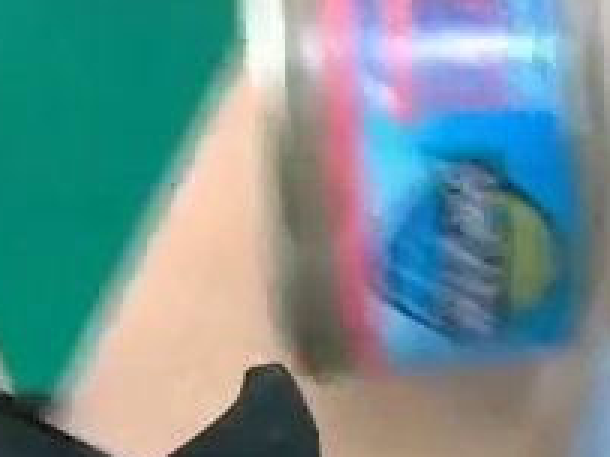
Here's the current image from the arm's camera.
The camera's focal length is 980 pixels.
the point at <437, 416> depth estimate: 19.4 centimetres
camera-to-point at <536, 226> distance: 13.5 centimetres
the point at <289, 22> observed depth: 13.5 centimetres
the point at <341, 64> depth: 13.2 centimetres
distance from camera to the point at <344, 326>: 13.9 centimetres
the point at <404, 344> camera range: 14.0 centimetres
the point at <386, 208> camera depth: 13.3 centimetres
